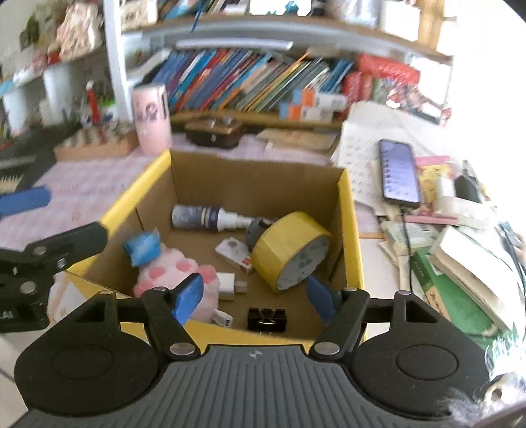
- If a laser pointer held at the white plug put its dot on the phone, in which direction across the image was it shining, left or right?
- Right.
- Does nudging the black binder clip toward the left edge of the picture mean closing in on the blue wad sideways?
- Yes.
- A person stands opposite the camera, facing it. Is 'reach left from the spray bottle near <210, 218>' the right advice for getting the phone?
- Yes.
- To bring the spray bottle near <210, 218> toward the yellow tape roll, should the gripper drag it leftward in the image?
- No.
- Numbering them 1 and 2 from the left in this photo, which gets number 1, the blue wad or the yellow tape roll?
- The blue wad.
